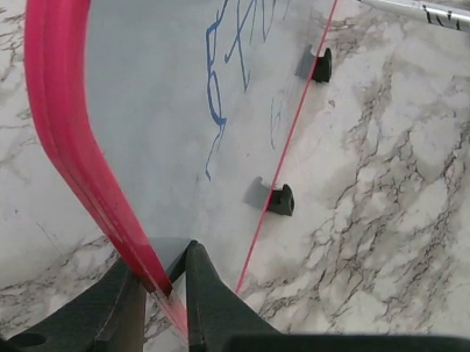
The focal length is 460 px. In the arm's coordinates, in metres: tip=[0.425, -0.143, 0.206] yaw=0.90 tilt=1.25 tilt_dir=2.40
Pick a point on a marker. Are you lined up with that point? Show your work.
Marker: at (453, 18)
Where the gripper would land if lowered vertically: (165, 255)
Offset right in the image ≈ 0.150 m
Offset up in the image ≈ 0.134 m
Image right, in the arm's axes = (cos(yaw), sin(yaw)) = (cos(0.90), sin(0.90)) = (0.622, 0.783)
Image up, in the arm's axes = (-sin(yaw), cos(yaw)) = (-0.783, 0.622)
Move = offset right × image right + offset up × image up = 0.150 × (0.622, 0.783) + 0.134 × (-0.783, 0.622) = (-0.012, 0.201) m
Goal = tip + move = (0.425, -0.143) + (-0.012, 0.201) = (0.413, 0.058) m
Distance to move = √((-0.012)² + 0.201²) = 0.201 m
Lined up (within 0.02 m)? 0.201 ≥ 0.02, so no
